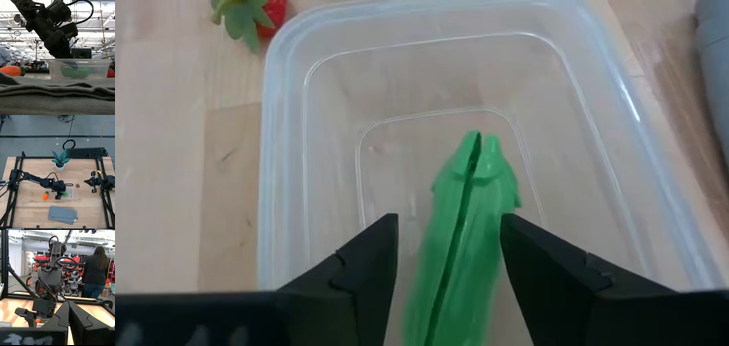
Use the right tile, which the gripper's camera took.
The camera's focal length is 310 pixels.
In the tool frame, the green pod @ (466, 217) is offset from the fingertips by 0.2 inches right, 0.1 inches up and 0.2 inches forward.
